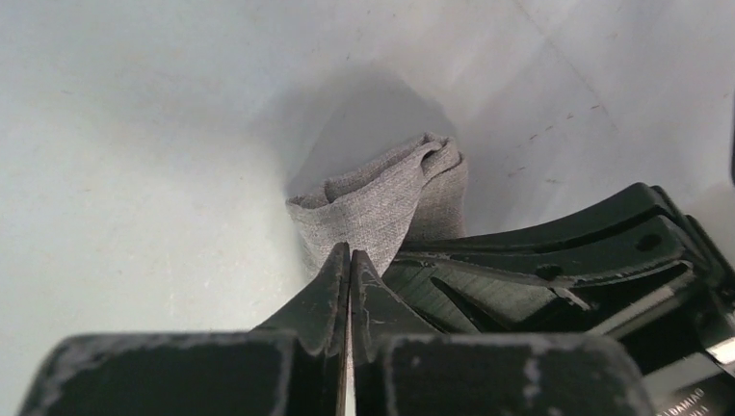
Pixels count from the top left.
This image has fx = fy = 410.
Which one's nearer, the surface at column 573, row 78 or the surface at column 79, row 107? surface at column 79, row 107
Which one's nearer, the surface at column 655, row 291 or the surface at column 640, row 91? surface at column 655, row 291
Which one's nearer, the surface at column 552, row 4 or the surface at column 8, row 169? surface at column 8, row 169
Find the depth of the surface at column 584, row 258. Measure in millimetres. 153
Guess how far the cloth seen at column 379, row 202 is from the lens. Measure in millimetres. 161
